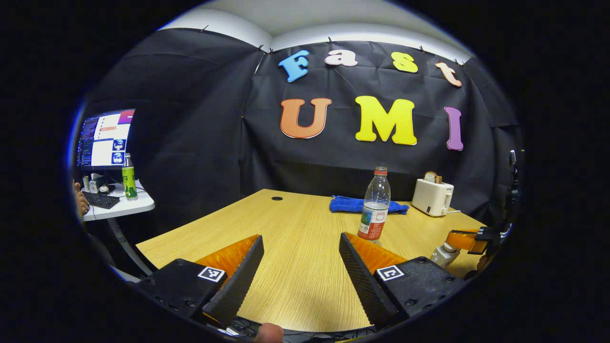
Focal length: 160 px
please estimate depth for the wooden table at <295, 267>
In centimeters, please.
23.8
In terms of depth, which comes first from the camera: the spot at pixel <255, 70> or the spot at pixel <331, 204>?
spot at pixel <331, 204>
Which sits closer to the camera, the spot at pixel <340, 204> or the spot at pixel <289, 183>, in this frame?
spot at pixel <340, 204>
Camera-to-spot at pixel <328, 198> range in centimeters?
70.3
How far does the camera sit from the spot at pixel <308, 134> in centimeters?
77.1
Estimate the camera's range to the spot at pixel <213, 257>. In centimeters, please.
8.9
